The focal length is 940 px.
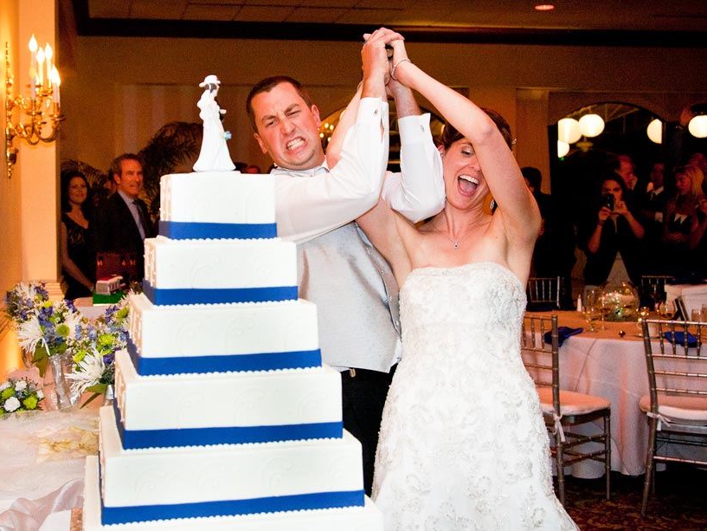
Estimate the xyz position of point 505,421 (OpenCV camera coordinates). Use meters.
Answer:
(0.43, 0.44, 2.64)

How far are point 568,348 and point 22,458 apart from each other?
389cm

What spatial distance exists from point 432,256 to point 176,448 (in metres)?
1.37

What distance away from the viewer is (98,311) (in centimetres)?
563

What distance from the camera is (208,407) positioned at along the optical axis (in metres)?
1.67

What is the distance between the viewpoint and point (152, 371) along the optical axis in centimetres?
168

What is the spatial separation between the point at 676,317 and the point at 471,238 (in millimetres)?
3818

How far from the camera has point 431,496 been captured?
2.65 meters

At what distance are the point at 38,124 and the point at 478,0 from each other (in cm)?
593

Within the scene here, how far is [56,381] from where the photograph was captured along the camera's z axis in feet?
10.8

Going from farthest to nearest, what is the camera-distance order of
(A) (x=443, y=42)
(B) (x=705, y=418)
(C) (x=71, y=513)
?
(A) (x=443, y=42), (B) (x=705, y=418), (C) (x=71, y=513)

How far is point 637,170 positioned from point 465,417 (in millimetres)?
14429

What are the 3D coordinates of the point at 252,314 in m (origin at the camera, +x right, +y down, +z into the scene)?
(-0.19, 0.09, 1.73)

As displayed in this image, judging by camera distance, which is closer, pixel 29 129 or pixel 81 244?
pixel 29 129

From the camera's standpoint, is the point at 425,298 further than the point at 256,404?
Yes

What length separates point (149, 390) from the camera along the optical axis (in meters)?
1.64

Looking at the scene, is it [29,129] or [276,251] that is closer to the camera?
[276,251]

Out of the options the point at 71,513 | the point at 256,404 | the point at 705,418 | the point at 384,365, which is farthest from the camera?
the point at 705,418

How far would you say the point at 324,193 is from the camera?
2173mm

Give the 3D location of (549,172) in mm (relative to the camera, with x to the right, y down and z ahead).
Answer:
(2663, -1261, 12742)

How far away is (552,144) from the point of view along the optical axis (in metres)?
13.5

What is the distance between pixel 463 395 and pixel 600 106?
53.9 ft

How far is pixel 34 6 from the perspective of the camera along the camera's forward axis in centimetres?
626
